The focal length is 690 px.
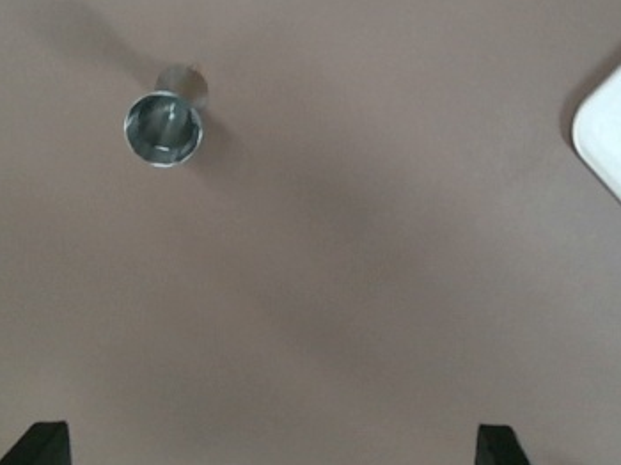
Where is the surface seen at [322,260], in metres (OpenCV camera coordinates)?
(0.010, 0.023, 0.597)

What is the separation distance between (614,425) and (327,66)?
46.9cm

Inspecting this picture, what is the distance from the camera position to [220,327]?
615 mm

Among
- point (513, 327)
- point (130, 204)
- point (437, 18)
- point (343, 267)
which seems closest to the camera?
point (437, 18)

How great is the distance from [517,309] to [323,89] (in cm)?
27.4

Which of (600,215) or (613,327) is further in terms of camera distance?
(613,327)

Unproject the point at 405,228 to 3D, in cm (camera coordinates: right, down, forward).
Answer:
(8.2, -0.4, 59.3)

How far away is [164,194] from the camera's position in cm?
56.2

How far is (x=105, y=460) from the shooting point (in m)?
0.66

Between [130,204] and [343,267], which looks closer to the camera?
[130,204]

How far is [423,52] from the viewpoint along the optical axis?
535 millimetres

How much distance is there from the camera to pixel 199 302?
60.4 centimetres

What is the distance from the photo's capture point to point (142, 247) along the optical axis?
57.9 cm

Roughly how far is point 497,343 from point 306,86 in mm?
304

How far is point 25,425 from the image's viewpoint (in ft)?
2.09

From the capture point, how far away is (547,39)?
53.9cm

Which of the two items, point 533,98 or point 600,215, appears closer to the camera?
point 533,98

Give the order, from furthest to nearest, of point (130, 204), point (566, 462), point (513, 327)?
point (566, 462), point (513, 327), point (130, 204)

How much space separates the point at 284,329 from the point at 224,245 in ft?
0.32

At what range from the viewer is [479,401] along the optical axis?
26.46 inches

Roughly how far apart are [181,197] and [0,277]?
168 mm

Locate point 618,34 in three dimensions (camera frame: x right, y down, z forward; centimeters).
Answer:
(24.7, -15.9, 54.2)

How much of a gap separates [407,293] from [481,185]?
0.12 m
